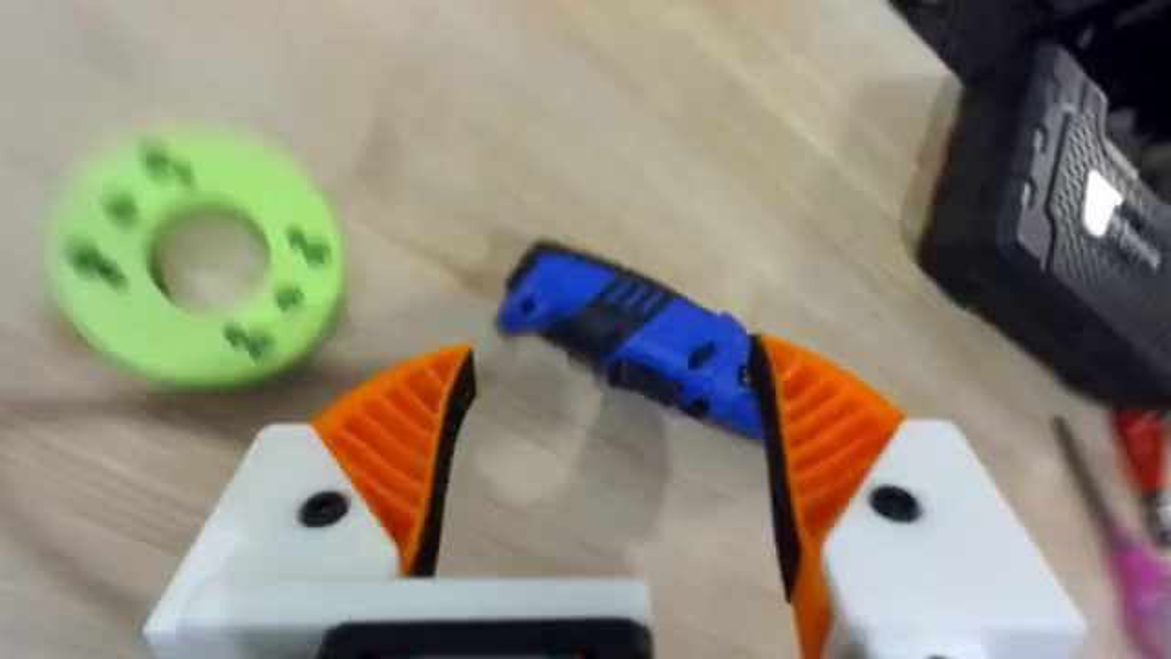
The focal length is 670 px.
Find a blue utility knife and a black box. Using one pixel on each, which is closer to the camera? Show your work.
Blue utility knife: pixel (630, 343), depth: about 28.3 cm
Black box: pixel (1060, 202), depth: about 40.4 cm
Depths: 28.3 < 40.4
Answer: blue utility knife
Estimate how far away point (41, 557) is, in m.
0.222
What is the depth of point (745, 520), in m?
0.347
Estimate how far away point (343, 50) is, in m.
0.275
